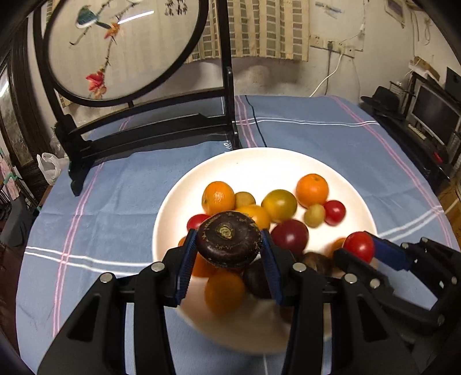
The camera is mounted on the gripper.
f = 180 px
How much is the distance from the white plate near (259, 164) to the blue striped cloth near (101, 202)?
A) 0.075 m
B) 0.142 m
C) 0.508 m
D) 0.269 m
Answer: D) 0.269 m
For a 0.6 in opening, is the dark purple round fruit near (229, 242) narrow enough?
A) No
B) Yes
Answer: A) No
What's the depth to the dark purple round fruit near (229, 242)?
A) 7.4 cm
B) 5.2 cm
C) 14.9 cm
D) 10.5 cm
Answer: D) 10.5 cm
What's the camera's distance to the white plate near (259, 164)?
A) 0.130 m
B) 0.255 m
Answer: B) 0.255 m
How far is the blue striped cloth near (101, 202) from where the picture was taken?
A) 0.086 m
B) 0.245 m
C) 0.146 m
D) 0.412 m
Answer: B) 0.245 m
